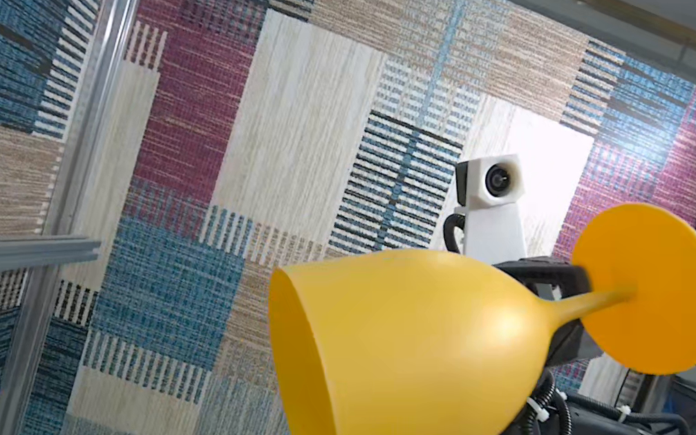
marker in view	No.
direct distance the spot at pixel (227, 90)–the yellow goblet near (397, 366)	70.0cm.
true distance the spot at pixel (135, 238) to the spot at pixel (577, 200)	73.6cm.
measured distance the spot at pixel (415, 109) to the spot at pixel (544, 176)	23.8cm.
